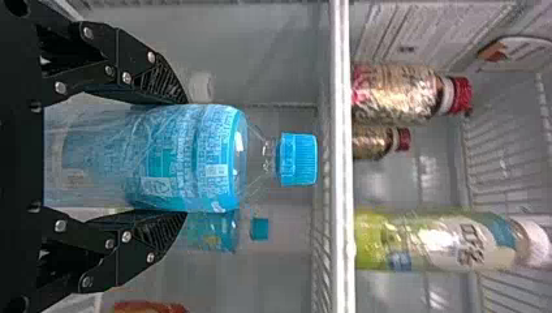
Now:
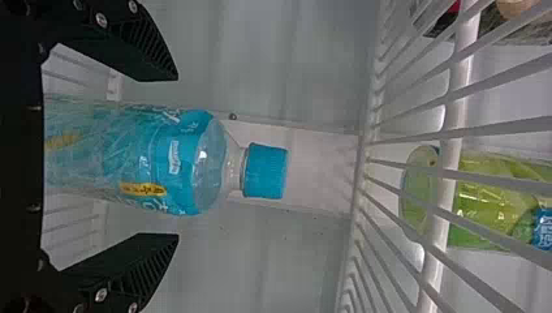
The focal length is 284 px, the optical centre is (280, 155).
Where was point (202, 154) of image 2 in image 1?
[234, 223]
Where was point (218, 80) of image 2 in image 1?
hidden
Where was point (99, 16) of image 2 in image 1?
on the gripper
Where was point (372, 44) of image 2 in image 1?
hidden
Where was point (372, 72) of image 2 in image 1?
hidden
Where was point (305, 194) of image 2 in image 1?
[284, 244]
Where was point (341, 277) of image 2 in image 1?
[311, 294]
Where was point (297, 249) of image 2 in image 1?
[283, 280]
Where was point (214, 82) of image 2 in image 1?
hidden
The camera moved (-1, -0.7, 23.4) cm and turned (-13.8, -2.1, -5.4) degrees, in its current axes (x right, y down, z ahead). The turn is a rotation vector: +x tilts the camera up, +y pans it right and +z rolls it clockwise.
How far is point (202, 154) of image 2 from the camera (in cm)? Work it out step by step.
Match in image 1: (234, 223)
Lens distortion: small
Corrected for the turn = (234, 223) rotated by (13.8, 2.1, 5.4) degrees = (243, 149)
Parallax in x = 243 - 202 = 41 px
Pixels from centre = 243 - 280 = -37 px
Depth = (focal length * move right - pixels from centre * move ahead) / parallax = (284 * (-1) - (-37) * 23.4) / 41 = (-284 - (-865.8)) / 41 = 581.8 / 41 = 14.2 cm
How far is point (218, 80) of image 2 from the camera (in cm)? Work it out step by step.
Match in image 1: hidden, so can't triangulate
Depth by eye ~ 32.0 cm
